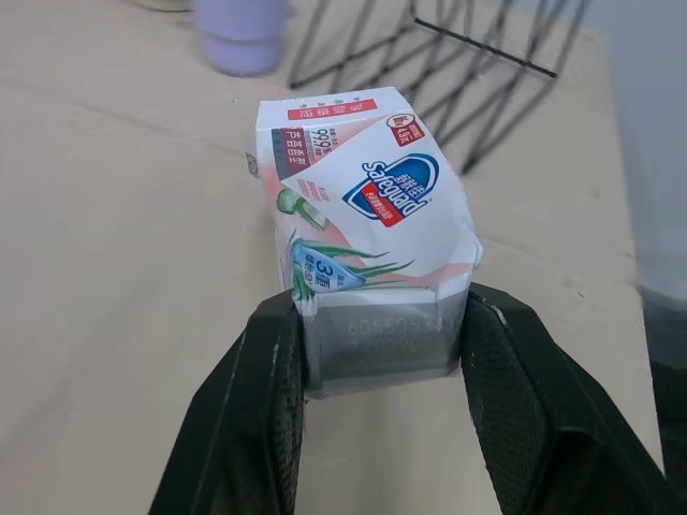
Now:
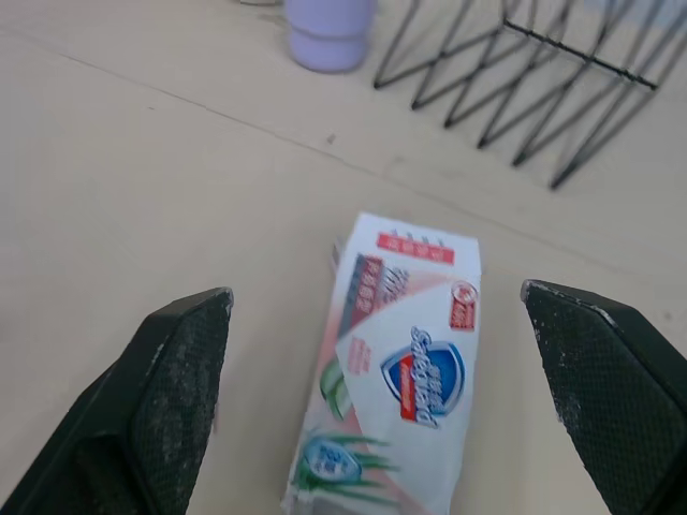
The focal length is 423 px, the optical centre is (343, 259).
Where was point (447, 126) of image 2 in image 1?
hidden
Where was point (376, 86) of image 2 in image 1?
[292, 86]
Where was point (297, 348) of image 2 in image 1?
hidden
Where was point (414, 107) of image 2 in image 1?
hidden
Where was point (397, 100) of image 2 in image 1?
hidden
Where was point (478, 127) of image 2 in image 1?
hidden
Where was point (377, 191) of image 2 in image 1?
hidden
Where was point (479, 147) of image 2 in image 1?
hidden
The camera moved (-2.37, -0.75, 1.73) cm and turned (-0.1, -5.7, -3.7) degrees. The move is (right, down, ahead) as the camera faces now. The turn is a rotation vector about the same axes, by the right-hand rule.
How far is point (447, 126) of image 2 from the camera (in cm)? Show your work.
In image 1: hidden, so can't triangulate
Depth by eye ≈ 28.5 cm
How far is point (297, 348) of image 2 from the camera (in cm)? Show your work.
In image 1: hidden, so can't triangulate
Depth by eye ≈ 17.6 cm
